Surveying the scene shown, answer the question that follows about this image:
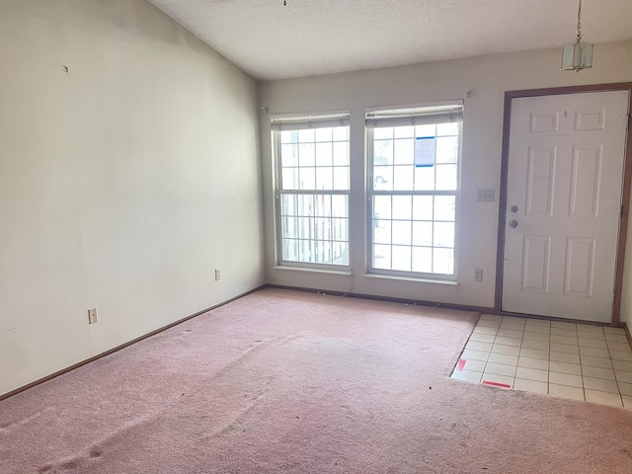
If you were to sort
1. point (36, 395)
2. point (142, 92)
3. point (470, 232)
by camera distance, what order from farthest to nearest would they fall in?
point (470, 232) → point (142, 92) → point (36, 395)

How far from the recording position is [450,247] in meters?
4.15

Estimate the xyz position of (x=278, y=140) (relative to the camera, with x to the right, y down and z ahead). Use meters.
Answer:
(-0.42, -1.10, 4.80)

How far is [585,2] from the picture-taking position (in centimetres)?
289

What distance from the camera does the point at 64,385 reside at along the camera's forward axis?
2652mm

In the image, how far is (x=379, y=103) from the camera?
4172mm

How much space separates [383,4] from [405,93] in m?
1.04

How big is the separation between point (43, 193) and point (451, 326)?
3.21 meters

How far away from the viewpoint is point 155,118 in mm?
3434

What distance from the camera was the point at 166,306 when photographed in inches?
143

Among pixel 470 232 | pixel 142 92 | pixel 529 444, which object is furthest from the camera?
pixel 470 232

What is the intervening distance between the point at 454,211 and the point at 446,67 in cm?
134

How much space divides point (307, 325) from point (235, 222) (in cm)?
144

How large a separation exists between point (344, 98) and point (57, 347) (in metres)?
3.32

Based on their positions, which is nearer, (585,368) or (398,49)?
(585,368)

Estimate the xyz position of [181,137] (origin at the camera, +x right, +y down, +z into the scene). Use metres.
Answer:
(-1.18, -0.87, 3.70)

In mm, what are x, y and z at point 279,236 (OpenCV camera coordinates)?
(-423, -6, 4953)

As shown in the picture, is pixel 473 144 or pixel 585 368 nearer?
pixel 585 368

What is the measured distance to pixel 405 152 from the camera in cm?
421

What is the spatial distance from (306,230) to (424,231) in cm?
135

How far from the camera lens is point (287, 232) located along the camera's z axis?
4.97 m

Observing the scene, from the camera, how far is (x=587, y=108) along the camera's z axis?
3.48 m

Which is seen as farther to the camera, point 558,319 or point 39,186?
point 558,319
